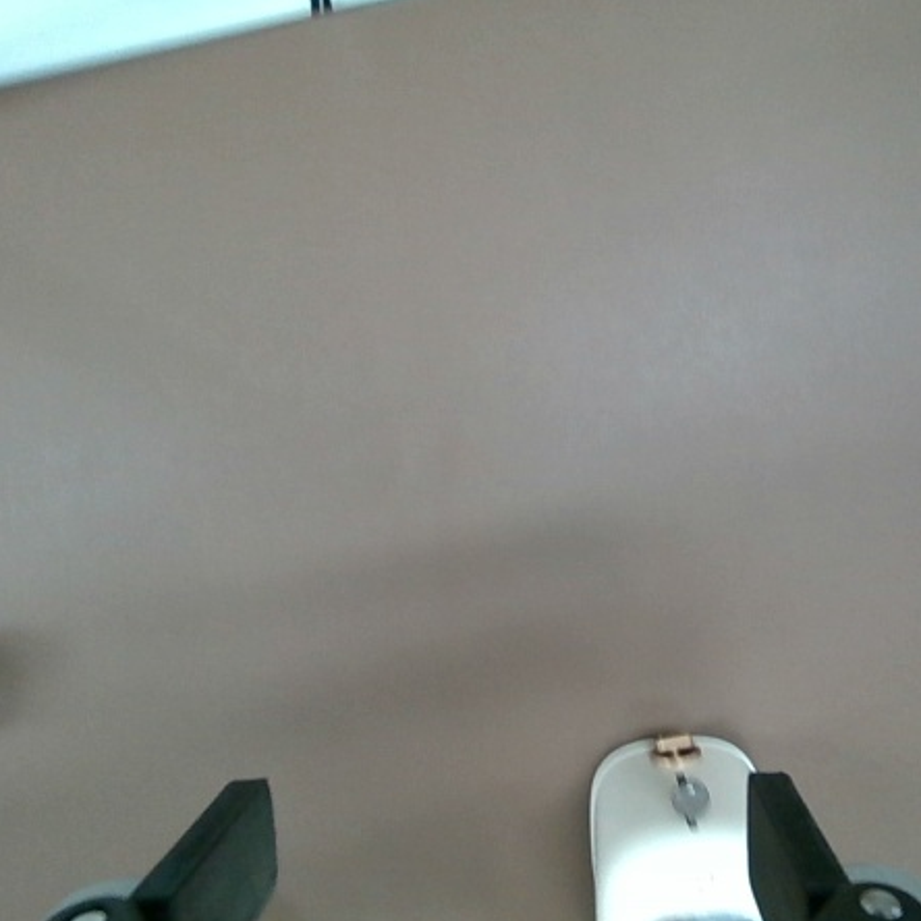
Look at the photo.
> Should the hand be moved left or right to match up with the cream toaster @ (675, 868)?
The answer is right.
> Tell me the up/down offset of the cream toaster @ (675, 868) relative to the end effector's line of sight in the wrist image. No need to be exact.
Around 21 cm down, I think.
